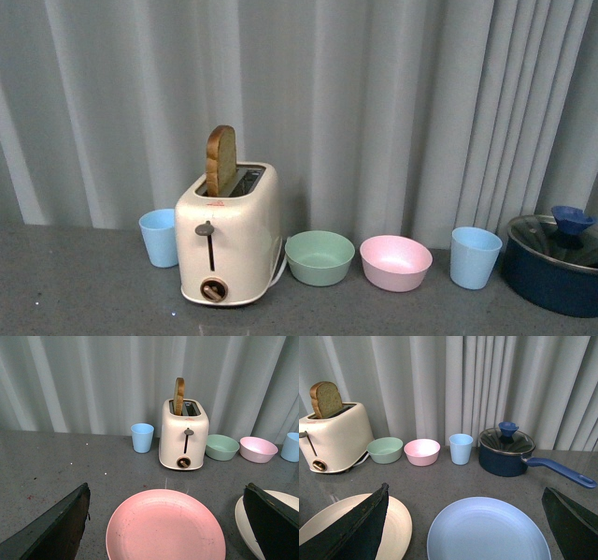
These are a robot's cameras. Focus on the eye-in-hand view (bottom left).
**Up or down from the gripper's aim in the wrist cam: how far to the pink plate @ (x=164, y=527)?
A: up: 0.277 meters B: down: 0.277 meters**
B

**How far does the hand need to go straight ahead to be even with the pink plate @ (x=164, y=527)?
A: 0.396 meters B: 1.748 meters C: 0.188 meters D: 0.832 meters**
C

